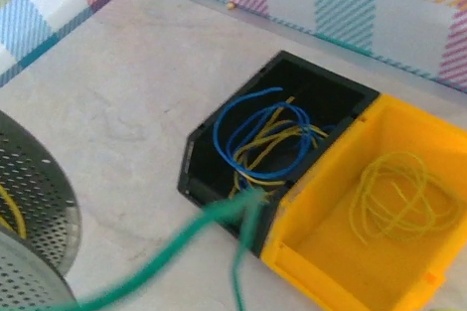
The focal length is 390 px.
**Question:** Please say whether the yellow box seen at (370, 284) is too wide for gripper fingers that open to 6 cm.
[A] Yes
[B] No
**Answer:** A

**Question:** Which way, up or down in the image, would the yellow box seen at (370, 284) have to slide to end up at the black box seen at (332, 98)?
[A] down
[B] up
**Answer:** B

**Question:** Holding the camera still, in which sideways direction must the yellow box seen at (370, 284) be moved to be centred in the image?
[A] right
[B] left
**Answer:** B

